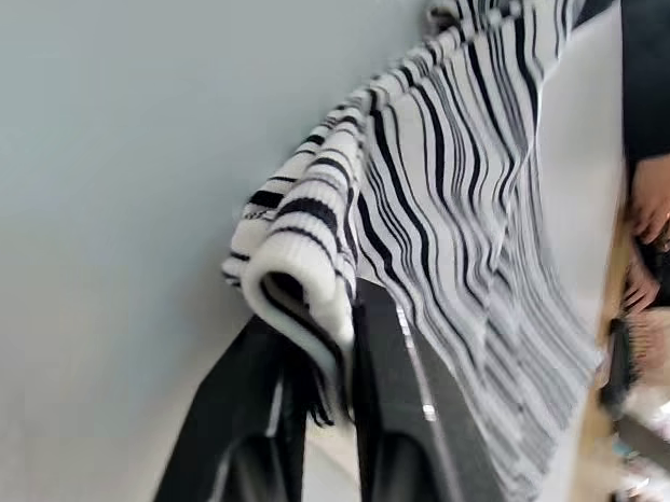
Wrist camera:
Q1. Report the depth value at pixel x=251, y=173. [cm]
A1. The depth is 9.1 centimetres.

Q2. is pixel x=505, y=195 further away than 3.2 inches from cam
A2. yes

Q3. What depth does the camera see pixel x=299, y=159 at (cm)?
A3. About 9.9 centimetres.

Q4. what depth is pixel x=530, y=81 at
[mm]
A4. Depth: 160 millimetres.

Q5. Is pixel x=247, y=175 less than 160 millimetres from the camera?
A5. yes

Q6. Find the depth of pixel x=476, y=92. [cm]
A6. That's 14.9 centimetres.

